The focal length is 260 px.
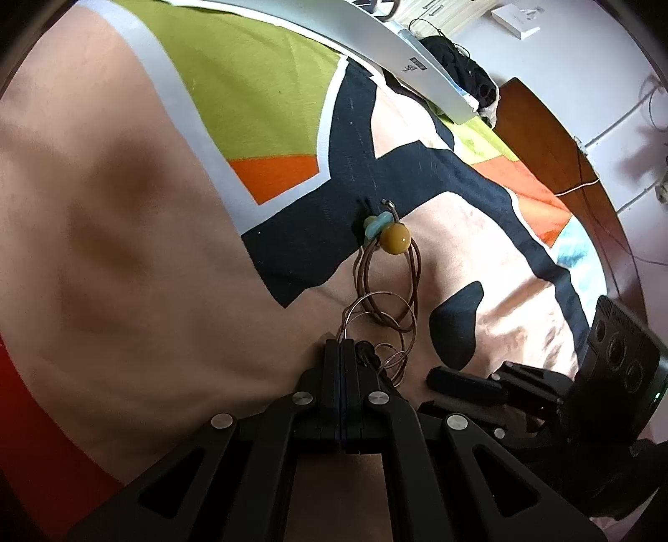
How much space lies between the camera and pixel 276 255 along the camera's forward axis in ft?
0.34

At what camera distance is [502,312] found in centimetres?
24.0

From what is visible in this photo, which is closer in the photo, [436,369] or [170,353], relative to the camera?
[170,353]

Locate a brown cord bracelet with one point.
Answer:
(393,287)

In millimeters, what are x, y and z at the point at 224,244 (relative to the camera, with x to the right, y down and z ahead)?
(-41, -13, 87)

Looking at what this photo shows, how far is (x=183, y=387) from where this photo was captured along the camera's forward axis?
0.06m

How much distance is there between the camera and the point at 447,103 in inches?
8.77

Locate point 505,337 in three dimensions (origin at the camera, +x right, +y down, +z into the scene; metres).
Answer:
(0.183, 0.061, 0.227)

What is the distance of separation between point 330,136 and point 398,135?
6.5 cm

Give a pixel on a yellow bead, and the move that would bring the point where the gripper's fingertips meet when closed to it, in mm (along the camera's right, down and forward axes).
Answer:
(395, 239), offset (32, -57, 4)

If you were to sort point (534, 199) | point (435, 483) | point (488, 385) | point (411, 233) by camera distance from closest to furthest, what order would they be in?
1. point (435, 483)
2. point (488, 385)
3. point (411, 233)
4. point (534, 199)

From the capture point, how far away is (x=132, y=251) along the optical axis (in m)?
0.06

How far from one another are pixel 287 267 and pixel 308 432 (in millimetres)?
66

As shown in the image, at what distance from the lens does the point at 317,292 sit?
0.379ft

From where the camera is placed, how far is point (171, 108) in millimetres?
64

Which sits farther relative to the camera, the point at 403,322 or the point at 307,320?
the point at 403,322

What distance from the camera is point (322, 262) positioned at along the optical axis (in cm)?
12.0

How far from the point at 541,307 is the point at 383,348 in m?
0.27

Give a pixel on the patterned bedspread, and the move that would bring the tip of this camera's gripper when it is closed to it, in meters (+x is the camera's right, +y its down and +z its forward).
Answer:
(125, 250), offset (-0.066, -0.044, -0.071)

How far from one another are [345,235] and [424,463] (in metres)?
0.11
